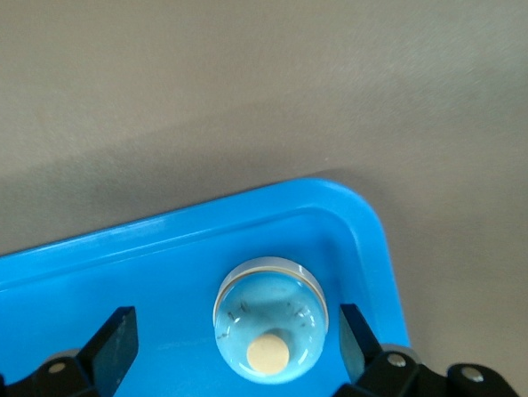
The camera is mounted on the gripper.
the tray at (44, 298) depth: 21.2 cm
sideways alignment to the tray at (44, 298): Left 12.3 cm
